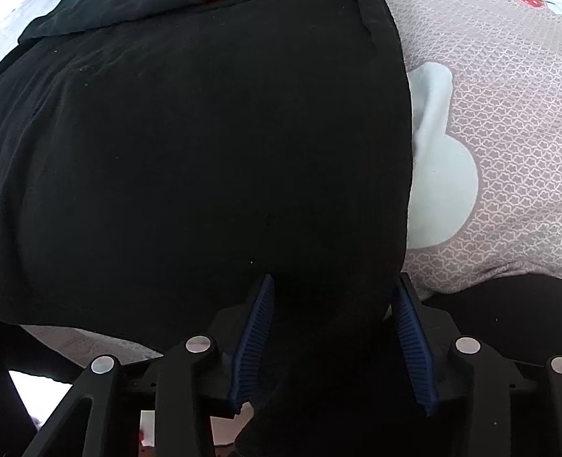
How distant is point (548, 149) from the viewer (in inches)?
4.20

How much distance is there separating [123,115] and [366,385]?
0.549ft

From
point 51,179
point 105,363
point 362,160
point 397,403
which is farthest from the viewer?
point 51,179

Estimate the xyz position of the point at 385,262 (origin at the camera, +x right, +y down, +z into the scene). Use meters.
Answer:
(0.037, 0.013, 0.114)

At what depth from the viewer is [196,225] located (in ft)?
0.433

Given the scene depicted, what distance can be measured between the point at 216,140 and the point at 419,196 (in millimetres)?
88

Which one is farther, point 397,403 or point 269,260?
point 269,260

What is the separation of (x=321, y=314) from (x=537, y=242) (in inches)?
3.68

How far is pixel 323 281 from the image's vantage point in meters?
0.119

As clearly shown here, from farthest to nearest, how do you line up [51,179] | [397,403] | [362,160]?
[51,179]
[362,160]
[397,403]

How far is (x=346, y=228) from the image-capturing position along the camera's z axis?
0.118m

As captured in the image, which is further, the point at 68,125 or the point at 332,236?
the point at 68,125

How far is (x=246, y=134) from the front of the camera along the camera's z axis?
5.34 inches

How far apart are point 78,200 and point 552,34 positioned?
31.7 cm

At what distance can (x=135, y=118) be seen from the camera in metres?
0.151

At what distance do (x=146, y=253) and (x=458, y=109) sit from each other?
5.87 inches

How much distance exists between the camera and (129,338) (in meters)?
0.141

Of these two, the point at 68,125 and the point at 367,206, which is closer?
the point at 367,206

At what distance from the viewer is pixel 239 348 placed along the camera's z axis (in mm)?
83

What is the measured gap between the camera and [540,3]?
0.168m

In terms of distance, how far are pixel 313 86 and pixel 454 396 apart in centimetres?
12.8

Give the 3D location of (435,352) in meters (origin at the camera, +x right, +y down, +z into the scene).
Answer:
(0.038, 0.033, 0.074)

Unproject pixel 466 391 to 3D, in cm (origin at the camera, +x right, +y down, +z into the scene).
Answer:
(4.0, 3.9, 6.0)
